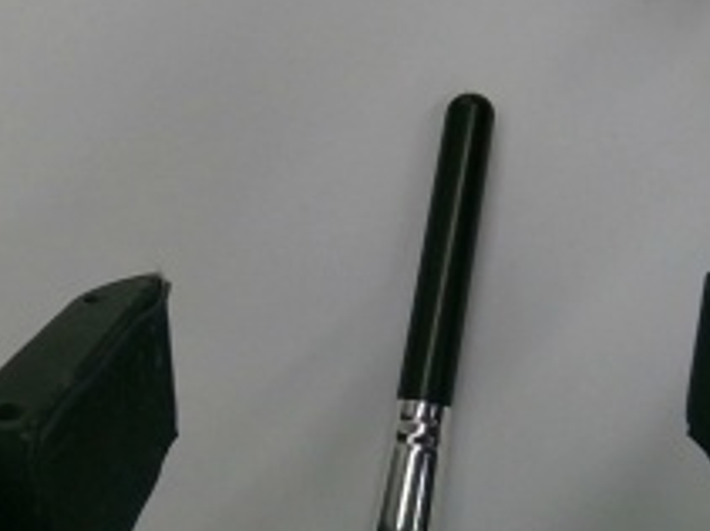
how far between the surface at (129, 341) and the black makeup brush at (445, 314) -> 8.6 cm
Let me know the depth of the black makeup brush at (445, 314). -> 15.7 cm
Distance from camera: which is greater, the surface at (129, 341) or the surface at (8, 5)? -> the surface at (8, 5)
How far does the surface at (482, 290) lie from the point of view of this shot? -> 16.7 cm
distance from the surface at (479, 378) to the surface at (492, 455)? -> 1.7 cm
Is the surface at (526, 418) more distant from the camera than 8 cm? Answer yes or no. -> yes
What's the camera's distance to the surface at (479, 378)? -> 16.2 cm
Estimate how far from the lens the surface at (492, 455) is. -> 15.6 cm
